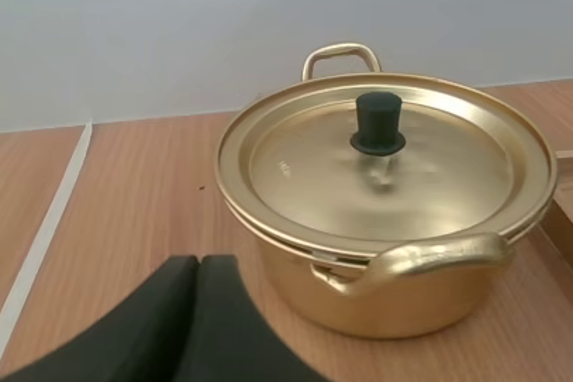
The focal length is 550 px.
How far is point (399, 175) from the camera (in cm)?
26.1
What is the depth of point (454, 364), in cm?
25.5
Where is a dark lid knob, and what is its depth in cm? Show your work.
Position in the image: (378, 138)
Opposite edges: (378, 92), (378, 155)
Apparent span = 155 - 92 = 63 px
Physical span: about 3.1 cm
Distance = focal length * physical span / apparent span = 550 * 3.1 / 63 = 27.1 cm
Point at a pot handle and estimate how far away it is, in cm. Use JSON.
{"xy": [431, 255], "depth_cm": 19.2}
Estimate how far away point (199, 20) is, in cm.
44.9
